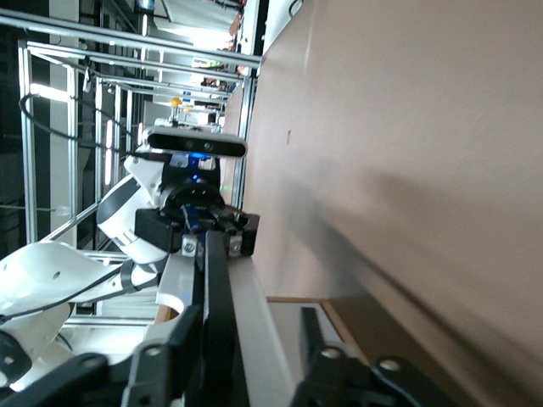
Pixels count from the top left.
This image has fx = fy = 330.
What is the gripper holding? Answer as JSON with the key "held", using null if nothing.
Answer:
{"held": null}
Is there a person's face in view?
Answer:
No, none is visible.
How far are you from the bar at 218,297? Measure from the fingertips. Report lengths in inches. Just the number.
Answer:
0.9
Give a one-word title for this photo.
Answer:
Robotics
